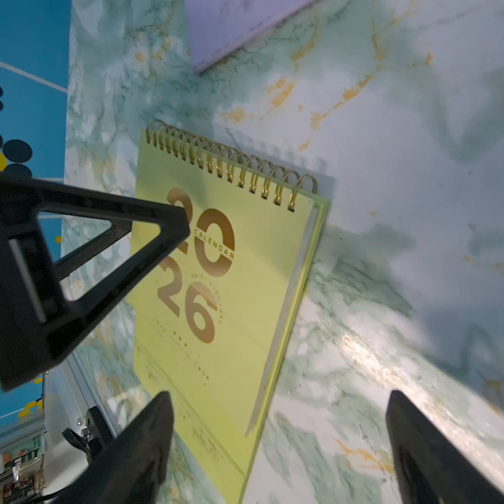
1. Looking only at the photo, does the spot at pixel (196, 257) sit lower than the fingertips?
no
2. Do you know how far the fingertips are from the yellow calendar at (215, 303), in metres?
0.099
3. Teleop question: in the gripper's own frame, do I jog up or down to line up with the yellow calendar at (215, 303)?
down
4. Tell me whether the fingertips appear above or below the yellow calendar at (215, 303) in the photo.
below
